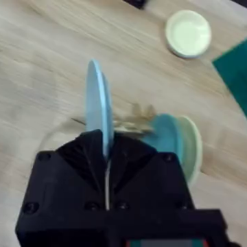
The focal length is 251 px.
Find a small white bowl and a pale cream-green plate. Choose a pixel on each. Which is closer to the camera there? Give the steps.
Small white bowl: at (189, 31), depth ≈ 43.3 cm
Pale cream-green plate: at (195, 147), depth ≈ 31.5 cm
Compare the depths: 31.5 < 43.3
Closer to the camera: pale cream-green plate
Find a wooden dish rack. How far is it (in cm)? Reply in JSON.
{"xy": [132, 123], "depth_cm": 41.4}
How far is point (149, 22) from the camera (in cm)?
44.1
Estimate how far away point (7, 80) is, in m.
0.403
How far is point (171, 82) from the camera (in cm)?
43.8
